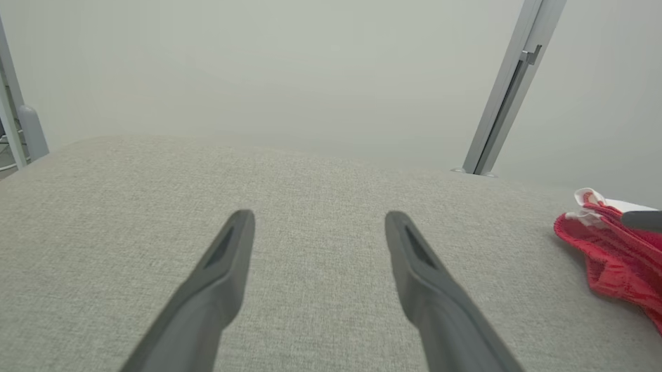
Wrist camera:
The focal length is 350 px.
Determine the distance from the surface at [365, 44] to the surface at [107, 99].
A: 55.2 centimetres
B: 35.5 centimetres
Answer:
A
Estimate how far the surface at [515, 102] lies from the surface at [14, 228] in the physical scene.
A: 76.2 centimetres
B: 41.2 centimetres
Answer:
A
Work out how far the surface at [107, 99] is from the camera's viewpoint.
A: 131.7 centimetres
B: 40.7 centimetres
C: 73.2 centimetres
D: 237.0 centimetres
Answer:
C
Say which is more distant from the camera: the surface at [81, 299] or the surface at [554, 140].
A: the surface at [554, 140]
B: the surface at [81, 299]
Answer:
A
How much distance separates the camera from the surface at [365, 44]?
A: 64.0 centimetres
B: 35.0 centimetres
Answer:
A
